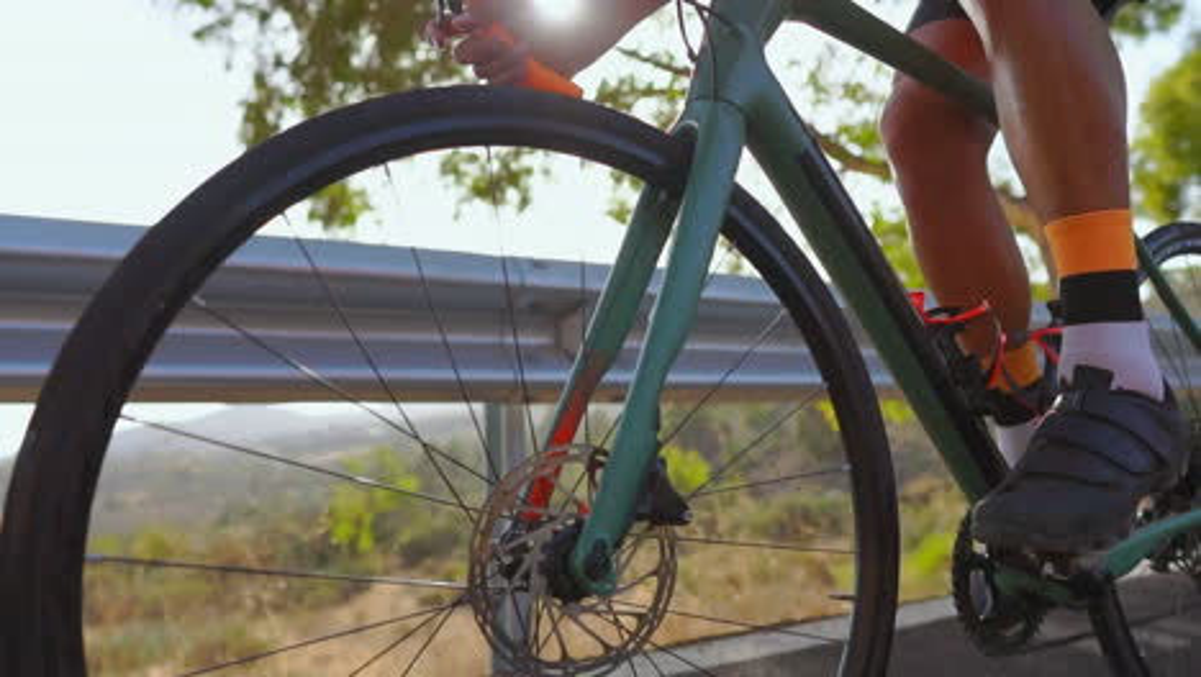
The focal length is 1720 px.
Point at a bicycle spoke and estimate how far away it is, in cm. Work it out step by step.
Pixel: (265, 573)
Edges: (85, 557), (465, 588)
Span in the image = sqrt((465 - 85)^2 + (588 - 557)^2) = 381 px
Actual span ≈ 27.0 cm
Distance from the camera = focal length * actual span / span in the image = 1720 * 27.0 / 381 = 121.9 cm
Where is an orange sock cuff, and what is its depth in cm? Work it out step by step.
Pixel: (1094, 242)
Edges: (1050, 247), (1132, 239)
Span in the image = sqrt((1132 - 1050)^2 + (247 - 239)^2) = 82 px
Actual span ≈ 6.8 cm
Distance from the camera = focal length * actual span / span in the image = 1720 * 6.8 / 82 = 142.6 cm
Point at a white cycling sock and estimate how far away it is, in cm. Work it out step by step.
Pixel: (1115, 355)
Edges: (1063, 337), (1161, 373)
Span in the image = sqrt((1161 - 1063)^2 + (373 - 337)^2) = 104 px
Actual span ≈ 8.5 cm
Distance from the camera = focal length * actual span / span in the image = 1720 * 8.5 / 104 = 140.6 cm
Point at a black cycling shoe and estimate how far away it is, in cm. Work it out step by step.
Pixel: (1086, 470)
Edges: (989, 544), (1174, 398)
Span in the image = sqrt((1174 - 989)^2 + (544 - 398)^2) = 236 px
Actual span ≈ 18.7 cm
Distance from the camera = focal length * actual span / span in the image = 1720 * 18.7 / 236 = 136.3 cm
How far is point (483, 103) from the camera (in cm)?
119.0
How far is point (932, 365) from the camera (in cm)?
151.5
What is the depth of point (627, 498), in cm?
121.8
